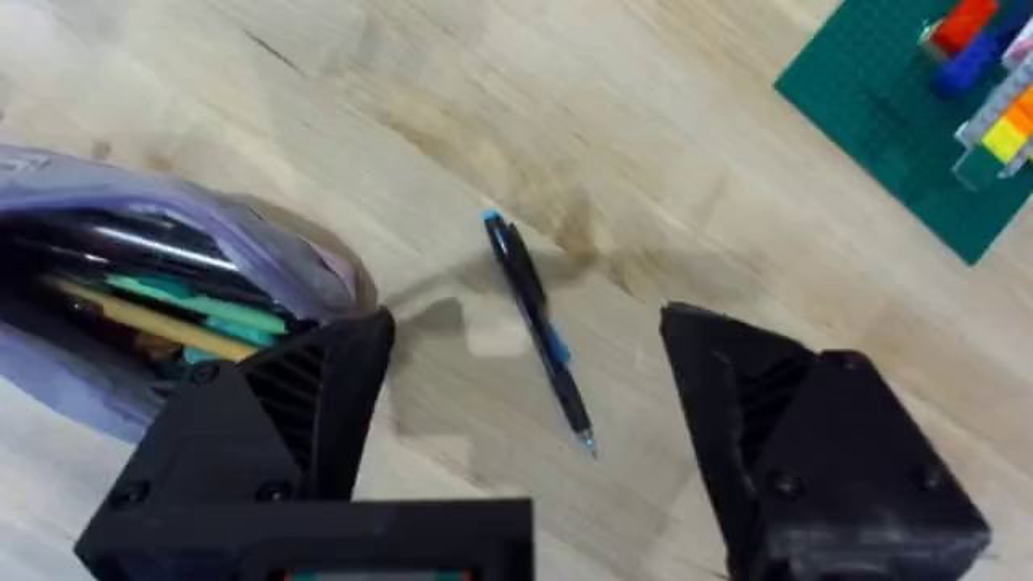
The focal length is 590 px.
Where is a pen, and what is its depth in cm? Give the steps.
Pixel: (541, 338)
Endpoints: (494, 212), (595, 444)
Apparent span = sqrt((595 - 494)^2 + (444 - 212)^2) = 253 px
Actual span: about 14.1 cm
Distance from the camera = focal length * actual span / apparent span = 590 * 14.1 / 253 = 32.9 cm
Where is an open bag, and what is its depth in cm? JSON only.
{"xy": [154, 283], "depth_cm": 27.7}
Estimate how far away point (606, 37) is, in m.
0.328
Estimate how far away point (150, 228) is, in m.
0.275
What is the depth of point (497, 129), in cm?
32.4
